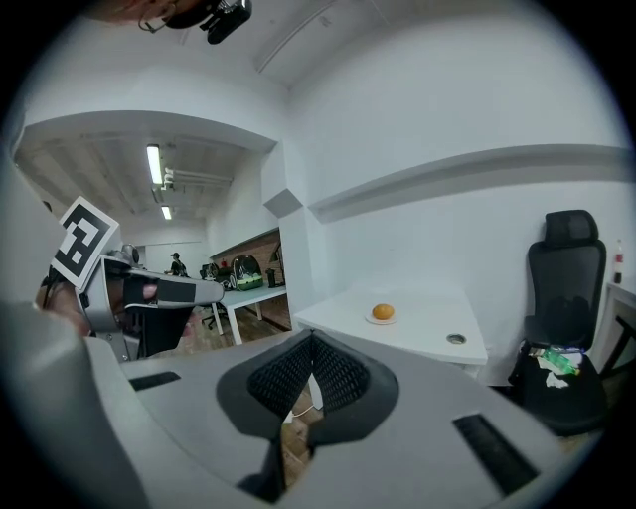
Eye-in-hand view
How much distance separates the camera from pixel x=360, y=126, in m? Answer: 0.796 metres
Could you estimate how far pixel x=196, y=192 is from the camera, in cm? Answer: 313.7 centimetres
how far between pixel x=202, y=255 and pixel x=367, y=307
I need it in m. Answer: 6.054 metres
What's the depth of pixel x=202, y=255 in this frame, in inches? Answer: 187.3 inches
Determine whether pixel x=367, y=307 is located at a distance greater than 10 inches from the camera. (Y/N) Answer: Y
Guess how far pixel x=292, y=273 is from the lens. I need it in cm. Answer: 138.2 centimetres
